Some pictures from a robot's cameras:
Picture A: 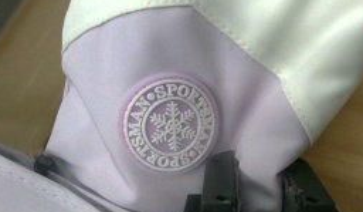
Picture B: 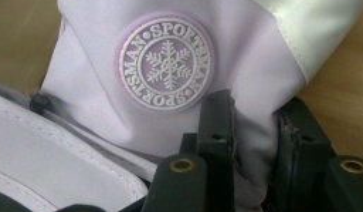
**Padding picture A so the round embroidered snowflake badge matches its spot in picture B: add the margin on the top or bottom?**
bottom

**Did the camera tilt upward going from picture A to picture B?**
no

